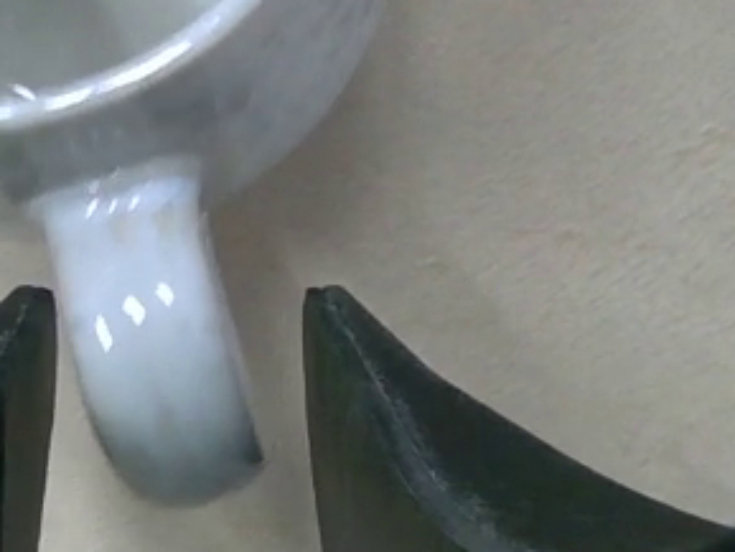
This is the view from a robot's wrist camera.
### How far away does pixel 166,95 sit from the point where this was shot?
11.0 cm

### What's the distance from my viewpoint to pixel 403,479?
8.6 cm

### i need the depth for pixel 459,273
19.5 cm

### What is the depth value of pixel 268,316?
19.2 cm

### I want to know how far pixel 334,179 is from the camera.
19.3 cm

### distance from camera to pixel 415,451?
9.2 cm

